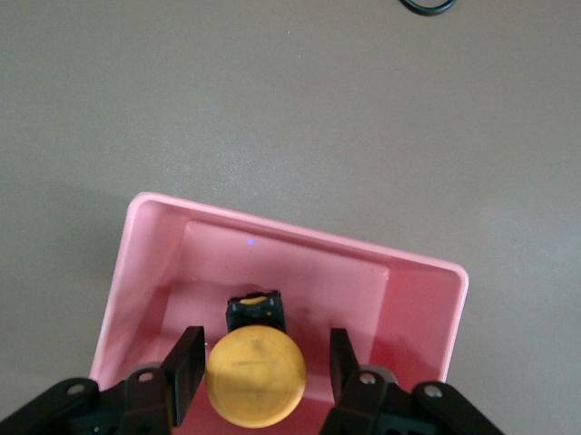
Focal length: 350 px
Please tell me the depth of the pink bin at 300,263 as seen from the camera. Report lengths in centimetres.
21.2 cm
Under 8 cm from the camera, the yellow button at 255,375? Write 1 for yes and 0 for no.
0
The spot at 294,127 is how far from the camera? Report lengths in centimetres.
21.3 cm
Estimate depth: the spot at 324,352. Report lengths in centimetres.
21.4 cm
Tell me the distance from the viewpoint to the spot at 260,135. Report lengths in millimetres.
211 mm
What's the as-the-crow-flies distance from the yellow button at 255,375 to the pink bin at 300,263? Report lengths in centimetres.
9.0 cm
